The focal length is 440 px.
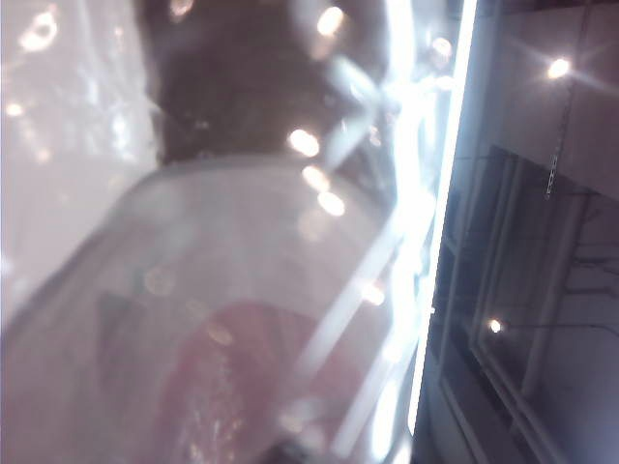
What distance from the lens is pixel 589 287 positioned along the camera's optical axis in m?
2.628

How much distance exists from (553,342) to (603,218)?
2.765ft

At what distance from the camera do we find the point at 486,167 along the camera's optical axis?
3.327 m

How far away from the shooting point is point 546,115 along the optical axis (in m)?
2.677

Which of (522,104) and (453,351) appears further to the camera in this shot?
(453,351)

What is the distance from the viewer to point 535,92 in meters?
2.783

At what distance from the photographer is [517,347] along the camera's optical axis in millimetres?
3240

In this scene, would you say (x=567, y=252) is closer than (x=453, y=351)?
Yes

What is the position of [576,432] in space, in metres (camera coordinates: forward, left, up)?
(2.573, -1.531, -1.182)

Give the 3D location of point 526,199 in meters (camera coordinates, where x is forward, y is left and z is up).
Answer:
(3.175, -1.520, 0.223)

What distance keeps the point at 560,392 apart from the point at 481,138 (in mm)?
1814

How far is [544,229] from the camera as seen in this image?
9.853 feet

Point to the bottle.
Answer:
(223, 319)

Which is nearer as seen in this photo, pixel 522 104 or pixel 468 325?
pixel 522 104

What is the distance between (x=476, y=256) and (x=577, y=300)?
3.131 feet

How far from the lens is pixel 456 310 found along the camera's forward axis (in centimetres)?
371.7

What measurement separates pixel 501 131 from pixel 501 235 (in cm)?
77.2

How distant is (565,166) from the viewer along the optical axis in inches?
98.29
